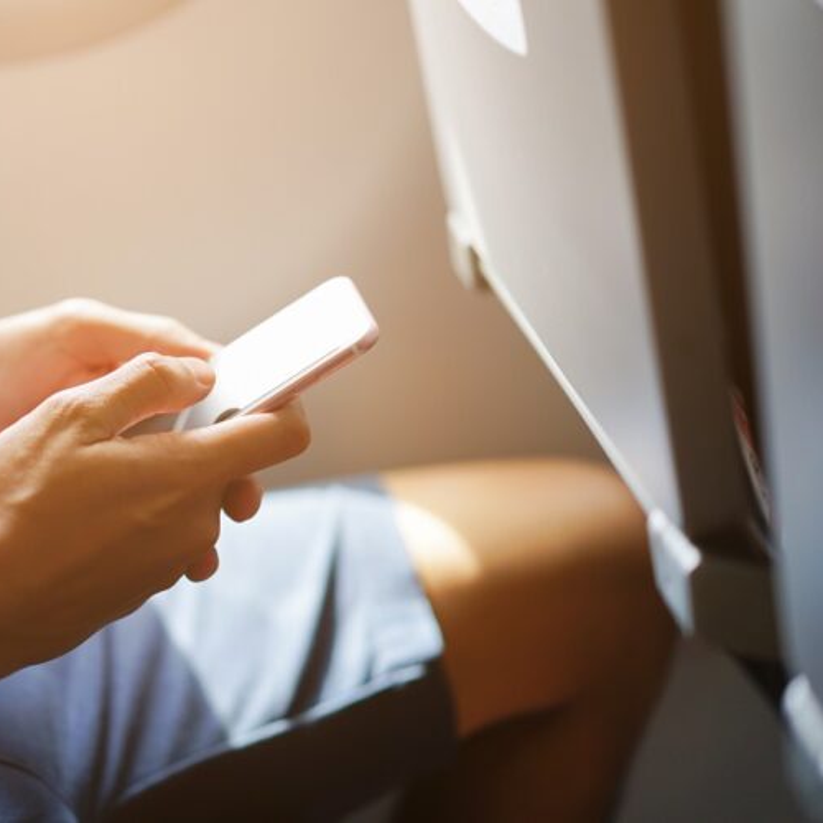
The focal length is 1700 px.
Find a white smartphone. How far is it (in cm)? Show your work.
Location: (280, 356)
Edges: (129, 432), (366, 306)
Span in pixels = √((366 - 129)² + (432 - 306)²) = 268 px
True span ≈ 11.8 cm
Depth = focal length × true span / span in pixels = 1700 × 11.8 / 268 = 74.9 cm
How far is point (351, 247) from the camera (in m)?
1.012
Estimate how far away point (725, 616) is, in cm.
66.8
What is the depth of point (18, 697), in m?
0.778
